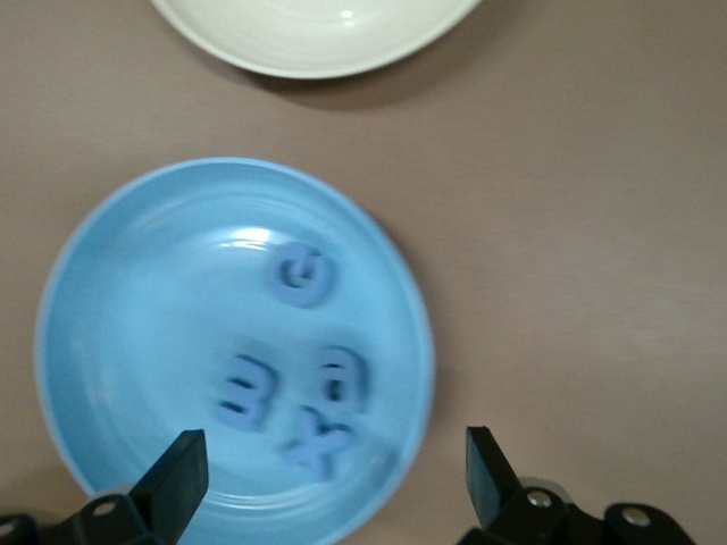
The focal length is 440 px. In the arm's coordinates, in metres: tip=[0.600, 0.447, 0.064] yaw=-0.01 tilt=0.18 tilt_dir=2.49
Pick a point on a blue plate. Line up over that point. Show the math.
Blue plate: at (228, 300)
Spot straight below the gripper: (360, 392)
Error right in the image ≈ -0.071 m
Error up in the image ≈ 0.046 m
Image right, in the arm's axes = (cos(yaw), sin(yaw)) = (cos(-0.01), sin(-0.01)) = (1.000, -0.010)
Image up, in the arm's axes = (-sin(yaw), cos(yaw)) = (0.010, 1.000)
Move = error right × image right + error up × image up = -0.071 × (1.000, -0.010) + 0.046 × (0.010, 1.000) = (-0.071, 0.047) m
New position = tip + move = (0.600, 0.447) + (-0.071, 0.047) = (0.529, 0.494) m
Distance to move = √((-0.071)² + 0.047²) = 0.085 m
Lined up before moving (within 0.02 m)? 0.085 ≥ 0.02, so no
